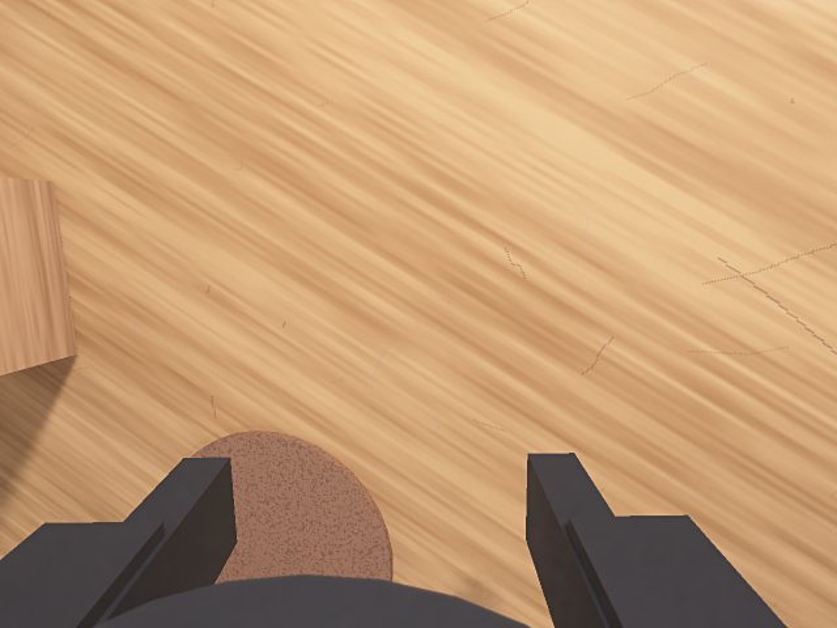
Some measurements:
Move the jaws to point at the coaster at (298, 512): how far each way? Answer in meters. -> 0.038 meters to the left, 0.049 meters down
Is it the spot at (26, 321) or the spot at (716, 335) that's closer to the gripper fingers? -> the spot at (716, 335)
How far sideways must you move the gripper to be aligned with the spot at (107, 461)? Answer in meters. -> 0.125 meters to the left
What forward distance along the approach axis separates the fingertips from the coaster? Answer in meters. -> roughly 0.077 meters
